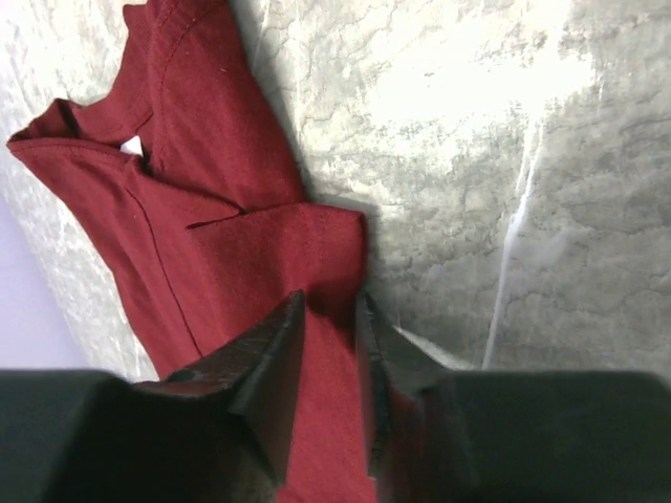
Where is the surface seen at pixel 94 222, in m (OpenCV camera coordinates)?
(-0.176, -0.019, 0.288)

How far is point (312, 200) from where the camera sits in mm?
149

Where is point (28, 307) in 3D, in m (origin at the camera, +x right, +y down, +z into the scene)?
(-0.509, 0.094, 0.659)

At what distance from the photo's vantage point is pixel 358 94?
0.391ft

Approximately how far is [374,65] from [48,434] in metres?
0.108

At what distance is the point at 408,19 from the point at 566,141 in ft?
0.158

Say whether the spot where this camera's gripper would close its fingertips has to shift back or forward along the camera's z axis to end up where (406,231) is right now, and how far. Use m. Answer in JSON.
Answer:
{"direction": "back", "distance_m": 0.023}

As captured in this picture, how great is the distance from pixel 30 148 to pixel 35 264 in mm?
512

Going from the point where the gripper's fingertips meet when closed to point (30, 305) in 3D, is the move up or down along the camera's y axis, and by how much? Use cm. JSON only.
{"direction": "down", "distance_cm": 7.2}

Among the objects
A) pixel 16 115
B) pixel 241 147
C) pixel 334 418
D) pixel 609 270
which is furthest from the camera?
pixel 16 115

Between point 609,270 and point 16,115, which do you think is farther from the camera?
point 16,115

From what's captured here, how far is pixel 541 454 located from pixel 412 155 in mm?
94

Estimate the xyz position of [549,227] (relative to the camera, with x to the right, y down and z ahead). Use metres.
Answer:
(0.049, -0.005, 0.098)

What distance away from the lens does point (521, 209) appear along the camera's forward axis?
3.95 inches

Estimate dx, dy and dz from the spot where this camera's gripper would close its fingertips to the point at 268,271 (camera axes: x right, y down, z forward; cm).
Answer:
(-2.4, -1.0, 1.3)

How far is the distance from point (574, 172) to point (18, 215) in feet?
2.345

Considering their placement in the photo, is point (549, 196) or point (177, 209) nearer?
point (549, 196)

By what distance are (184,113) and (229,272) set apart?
6.3 centimetres

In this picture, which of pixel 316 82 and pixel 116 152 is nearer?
pixel 316 82

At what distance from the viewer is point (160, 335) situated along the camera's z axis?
0.302 m

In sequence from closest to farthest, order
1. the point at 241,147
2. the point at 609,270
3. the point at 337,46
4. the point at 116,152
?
the point at 609,270 < the point at 337,46 < the point at 241,147 < the point at 116,152

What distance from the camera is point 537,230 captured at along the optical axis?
10.0 centimetres

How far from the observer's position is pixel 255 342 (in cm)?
9.6

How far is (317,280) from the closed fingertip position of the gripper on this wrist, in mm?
9

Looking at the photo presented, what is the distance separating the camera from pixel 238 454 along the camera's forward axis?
0.064 meters

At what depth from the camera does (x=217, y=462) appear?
60 mm

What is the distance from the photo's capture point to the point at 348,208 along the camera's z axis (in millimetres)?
139
